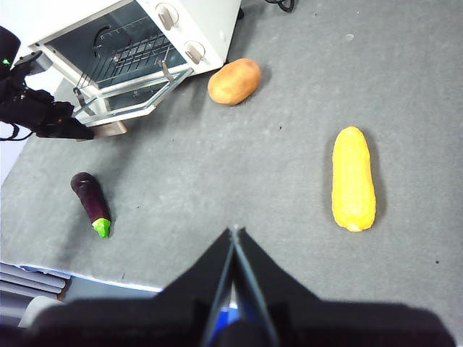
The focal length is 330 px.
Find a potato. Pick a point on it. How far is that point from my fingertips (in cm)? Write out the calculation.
Where the fingertips would meet: at (237, 235), depth ≈ 13.4 cm
Potato: at (236, 79), depth ≈ 52.1 cm
Ahead = object depth - fingertip depth = 52.1 - 13.4 = 38.7 cm
Right of the fingertips ≈ -0.1 cm
Down from the fingertips ≈ -17.4 cm
Distance = √(ahead² + right² + down²) = √(38.7² + (-0.1)² + (-17.4)²) = 42.4 cm
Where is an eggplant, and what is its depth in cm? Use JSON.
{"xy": [85, 186], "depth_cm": 60.1}
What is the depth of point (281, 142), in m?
0.481
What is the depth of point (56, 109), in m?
0.526
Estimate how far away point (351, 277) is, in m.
0.350
